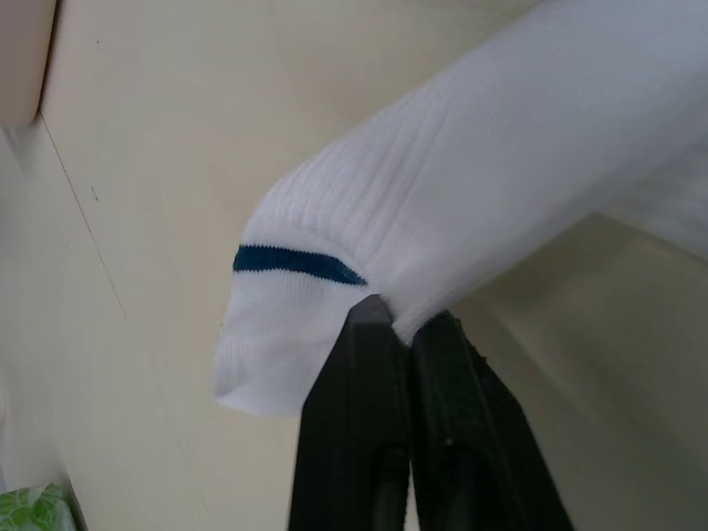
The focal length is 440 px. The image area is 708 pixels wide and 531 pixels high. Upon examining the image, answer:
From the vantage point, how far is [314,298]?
11.4cm

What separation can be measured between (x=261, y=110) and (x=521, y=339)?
10.9 centimetres

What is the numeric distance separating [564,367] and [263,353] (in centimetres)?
8.0

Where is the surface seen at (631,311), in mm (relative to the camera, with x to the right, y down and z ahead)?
(51, 9, 80)

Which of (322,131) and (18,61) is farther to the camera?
(18,61)

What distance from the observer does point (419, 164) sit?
0.300 feet

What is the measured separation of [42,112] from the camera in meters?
0.305

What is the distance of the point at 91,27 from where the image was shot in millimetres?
240

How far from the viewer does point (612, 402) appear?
3.29 inches

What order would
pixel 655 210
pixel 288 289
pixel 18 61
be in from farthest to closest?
pixel 18 61, pixel 288 289, pixel 655 210

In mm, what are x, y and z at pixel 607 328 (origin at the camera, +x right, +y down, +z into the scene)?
(49, 12, 83)

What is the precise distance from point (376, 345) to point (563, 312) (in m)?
0.042

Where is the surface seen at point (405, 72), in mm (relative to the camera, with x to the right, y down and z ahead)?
(12, -45, 103)

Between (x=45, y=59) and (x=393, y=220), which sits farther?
(x=45, y=59)

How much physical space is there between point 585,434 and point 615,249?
0.037m

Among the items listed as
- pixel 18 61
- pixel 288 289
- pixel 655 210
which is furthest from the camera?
pixel 18 61

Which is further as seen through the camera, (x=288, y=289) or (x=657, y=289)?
(x=288, y=289)

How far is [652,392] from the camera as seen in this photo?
0.261ft

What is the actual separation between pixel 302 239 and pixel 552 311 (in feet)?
0.200

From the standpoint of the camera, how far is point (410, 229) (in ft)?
0.302

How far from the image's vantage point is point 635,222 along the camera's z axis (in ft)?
0.249

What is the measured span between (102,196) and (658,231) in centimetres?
26.3

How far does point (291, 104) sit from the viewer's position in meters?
0.135
